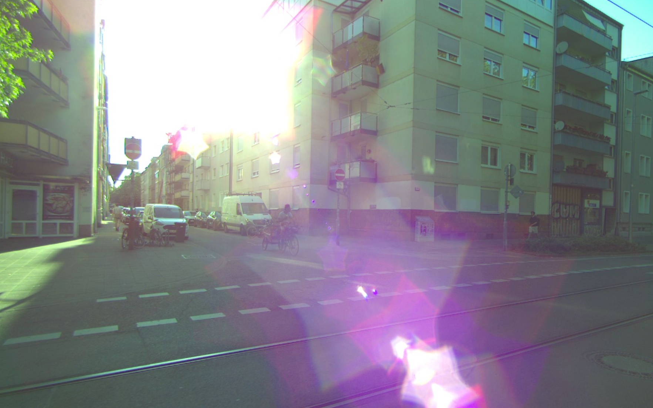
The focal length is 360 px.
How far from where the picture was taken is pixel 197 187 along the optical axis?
47668 millimetres

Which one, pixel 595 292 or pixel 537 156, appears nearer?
pixel 595 292

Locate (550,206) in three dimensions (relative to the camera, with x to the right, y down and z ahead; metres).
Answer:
(16.53, 0.21, 27.08)

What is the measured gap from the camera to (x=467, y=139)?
869 inches

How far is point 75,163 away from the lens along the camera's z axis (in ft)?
59.4

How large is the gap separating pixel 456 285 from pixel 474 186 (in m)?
16.1

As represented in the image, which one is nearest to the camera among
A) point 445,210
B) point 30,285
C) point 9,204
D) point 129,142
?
point 30,285

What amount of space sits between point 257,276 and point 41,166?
605 inches

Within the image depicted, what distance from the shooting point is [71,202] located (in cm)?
1722

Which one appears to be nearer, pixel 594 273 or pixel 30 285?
pixel 30 285

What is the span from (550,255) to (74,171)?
22.2 m

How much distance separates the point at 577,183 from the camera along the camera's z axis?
29097mm

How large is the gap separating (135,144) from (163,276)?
22.4 feet

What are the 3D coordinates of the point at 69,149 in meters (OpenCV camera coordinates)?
(-12.78, -2.57, 17.98)

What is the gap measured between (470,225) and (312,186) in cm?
1000

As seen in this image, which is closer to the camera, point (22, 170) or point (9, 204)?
point (9, 204)

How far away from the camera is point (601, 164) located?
30989 millimetres

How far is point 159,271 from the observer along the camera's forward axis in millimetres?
9053

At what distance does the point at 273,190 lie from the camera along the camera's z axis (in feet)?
92.9

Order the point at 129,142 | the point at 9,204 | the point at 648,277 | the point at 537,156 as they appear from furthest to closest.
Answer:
1. the point at 537,156
2. the point at 9,204
3. the point at 129,142
4. the point at 648,277

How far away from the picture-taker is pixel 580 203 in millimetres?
29012

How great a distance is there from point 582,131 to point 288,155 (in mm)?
22150

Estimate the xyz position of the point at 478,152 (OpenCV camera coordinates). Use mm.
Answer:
(9332, -3040, 22610)
